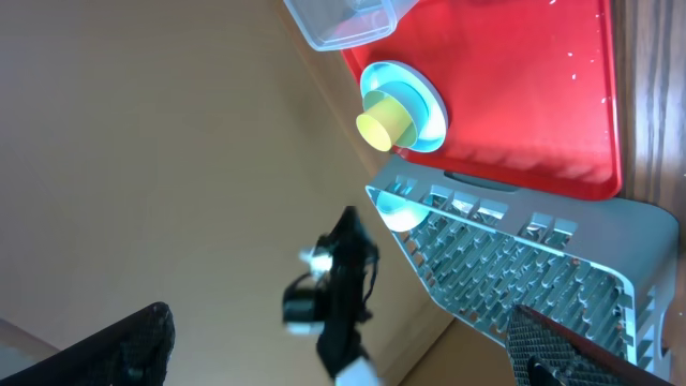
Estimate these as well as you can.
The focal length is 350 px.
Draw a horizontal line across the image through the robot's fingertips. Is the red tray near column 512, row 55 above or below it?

The red tray near column 512, row 55 appears above the robot's fingertips in the image.

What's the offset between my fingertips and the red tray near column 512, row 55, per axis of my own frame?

19.8 cm to the right, 4.9 cm up and 35.9 cm forward in the hand's frame.

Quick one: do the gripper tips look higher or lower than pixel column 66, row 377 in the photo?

In the photo, the gripper tips appear higher than pixel column 66, row 377.

